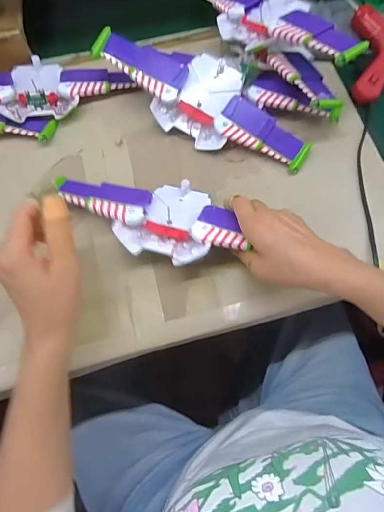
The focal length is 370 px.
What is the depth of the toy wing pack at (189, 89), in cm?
48.0
